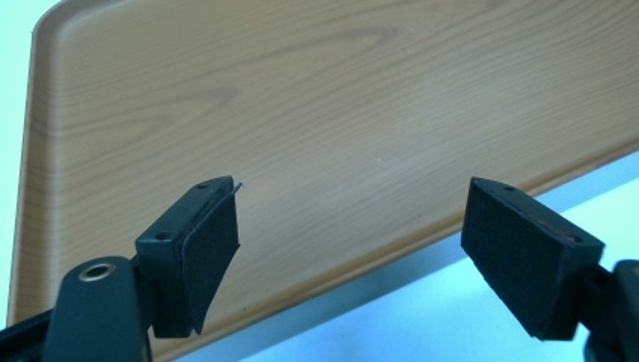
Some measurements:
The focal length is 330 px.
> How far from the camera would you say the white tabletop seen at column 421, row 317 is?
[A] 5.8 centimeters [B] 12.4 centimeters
[B] 12.4 centimeters
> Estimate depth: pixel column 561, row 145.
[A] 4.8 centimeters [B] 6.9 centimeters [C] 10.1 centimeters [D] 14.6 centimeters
[D] 14.6 centimeters
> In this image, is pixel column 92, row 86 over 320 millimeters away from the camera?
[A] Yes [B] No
[B] No
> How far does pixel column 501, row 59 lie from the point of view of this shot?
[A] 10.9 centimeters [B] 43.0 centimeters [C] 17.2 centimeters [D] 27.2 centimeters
[C] 17.2 centimeters
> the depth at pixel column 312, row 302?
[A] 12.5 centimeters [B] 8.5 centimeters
[A] 12.5 centimeters
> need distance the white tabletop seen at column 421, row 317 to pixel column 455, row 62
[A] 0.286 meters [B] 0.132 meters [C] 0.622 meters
[B] 0.132 meters
